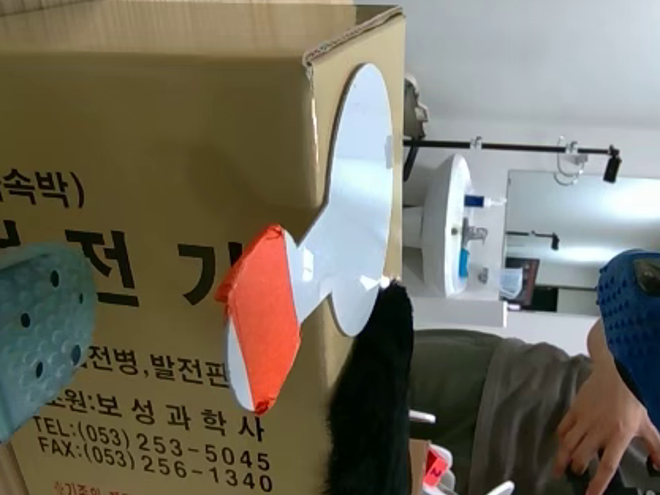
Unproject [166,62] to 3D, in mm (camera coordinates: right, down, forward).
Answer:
(-31, -36, 124)

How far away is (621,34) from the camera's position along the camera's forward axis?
5.784 ft

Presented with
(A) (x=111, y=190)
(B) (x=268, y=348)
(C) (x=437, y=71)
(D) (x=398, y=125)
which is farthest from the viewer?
(C) (x=437, y=71)

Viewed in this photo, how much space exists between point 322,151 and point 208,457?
0.303 ft

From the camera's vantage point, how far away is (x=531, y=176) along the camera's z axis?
2503 mm

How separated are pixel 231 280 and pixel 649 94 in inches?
92.86

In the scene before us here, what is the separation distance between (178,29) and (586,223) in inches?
109.09

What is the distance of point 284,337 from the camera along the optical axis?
0.113m

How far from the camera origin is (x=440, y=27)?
189.7 cm

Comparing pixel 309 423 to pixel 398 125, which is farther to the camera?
pixel 398 125

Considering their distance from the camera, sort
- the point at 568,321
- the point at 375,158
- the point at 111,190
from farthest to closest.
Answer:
the point at 568,321, the point at 375,158, the point at 111,190

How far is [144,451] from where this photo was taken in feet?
0.580

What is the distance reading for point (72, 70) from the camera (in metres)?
0.131

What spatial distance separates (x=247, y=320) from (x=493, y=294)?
94.91 inches

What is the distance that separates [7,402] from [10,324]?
0.012 m

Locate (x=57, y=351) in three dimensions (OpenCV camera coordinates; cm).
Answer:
(-4.4, 1.7, 10.5)

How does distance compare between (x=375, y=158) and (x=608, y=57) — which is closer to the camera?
(x=375, y=158)

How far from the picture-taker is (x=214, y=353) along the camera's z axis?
0.501 feet

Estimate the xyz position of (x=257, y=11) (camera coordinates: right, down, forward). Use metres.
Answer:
(-0.021, -0.070, 0.187)

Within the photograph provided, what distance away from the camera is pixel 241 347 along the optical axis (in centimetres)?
9.7

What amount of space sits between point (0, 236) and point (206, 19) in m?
0.075

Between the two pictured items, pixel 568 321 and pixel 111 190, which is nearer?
pixel 111 190

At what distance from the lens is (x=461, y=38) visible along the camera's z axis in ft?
6.367
